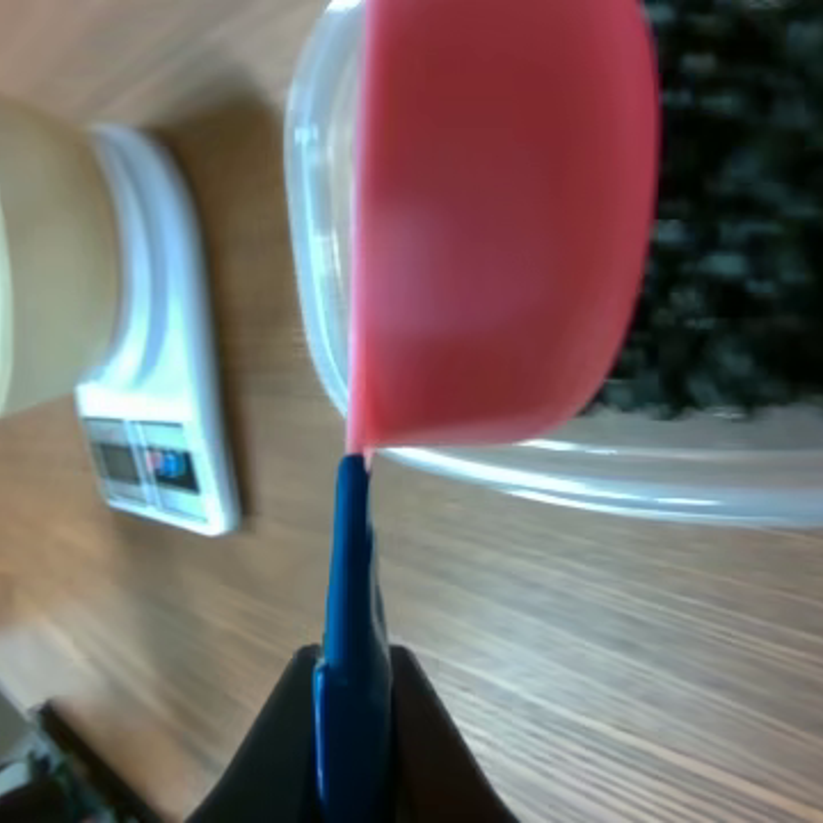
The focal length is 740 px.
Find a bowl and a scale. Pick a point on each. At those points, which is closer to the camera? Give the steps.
Bowl: pixel (8, 220), depth ≈ 30.1 cm
Scale: pixel (149, 408), depth ≈ 40.2 cm
Depths: 30.1 < 40.2
Closer: bowl
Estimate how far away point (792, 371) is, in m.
0.14
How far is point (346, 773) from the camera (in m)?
0.07
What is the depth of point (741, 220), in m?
0.14
